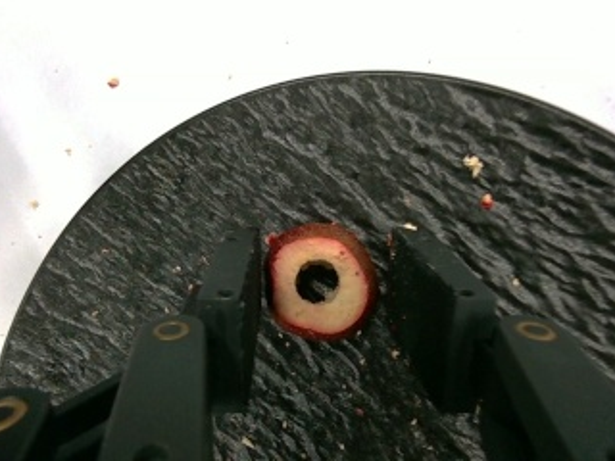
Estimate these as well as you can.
Query: What is the depth value of the black textured plate at (460, 123)? Reply in plain English.
Result: The depth of the black textured plate at (460, 123) is 0.112 m.
Query: What is the depth value of pixel (590, 143)? Reply in plain English.
Result: The depth of pixel (590, 143) is 0.104 m.
Query: What is the depth value of pixel (358, 112)? Reply in plain English.
Result: The depth of pixel (358, 112) is 0.118 m.
Query: What is the depth value of pixel (83, 256)? Reply in plain English.
Result: The depth of pixel (83, 256) is 0.124 m.
Query: What is the depth value of pixel (421, 48)? Reply in plain English.
Result: The depth of pixel (421, 48) is 0.140 m.
